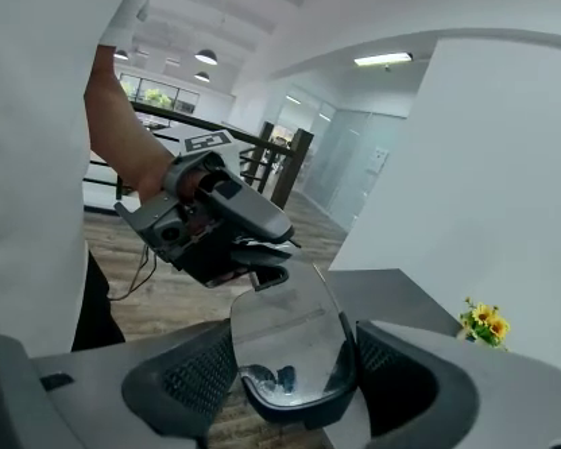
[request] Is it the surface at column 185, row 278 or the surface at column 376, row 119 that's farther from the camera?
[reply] The surface at column 376, row 119
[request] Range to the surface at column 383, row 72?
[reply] 2.54 meters
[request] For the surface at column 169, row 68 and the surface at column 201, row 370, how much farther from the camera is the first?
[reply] 4.03 meters
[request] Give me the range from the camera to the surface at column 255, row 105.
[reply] 3.83 meters
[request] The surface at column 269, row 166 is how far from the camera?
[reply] 2.02 meters
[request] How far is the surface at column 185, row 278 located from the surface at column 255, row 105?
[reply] 3.74 meters
